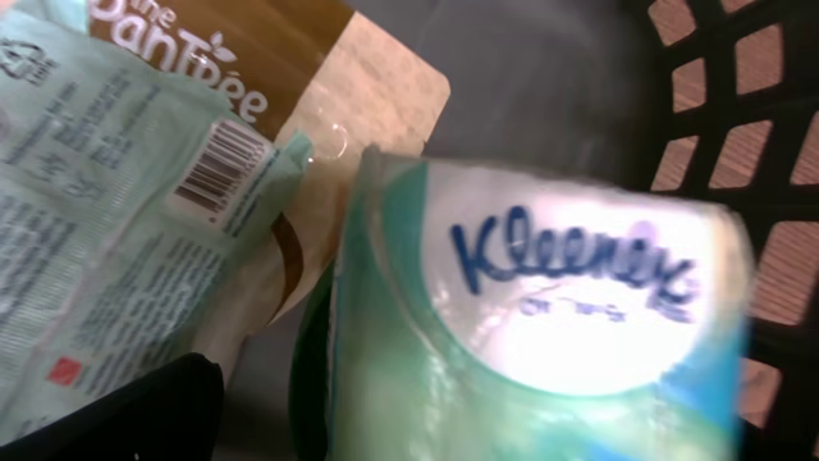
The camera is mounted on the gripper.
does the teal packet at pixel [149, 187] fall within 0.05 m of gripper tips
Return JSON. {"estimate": false}
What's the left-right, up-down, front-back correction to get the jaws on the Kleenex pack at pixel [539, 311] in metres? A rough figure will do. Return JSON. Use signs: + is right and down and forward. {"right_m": 0.02, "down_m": -0.04, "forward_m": -0.03}
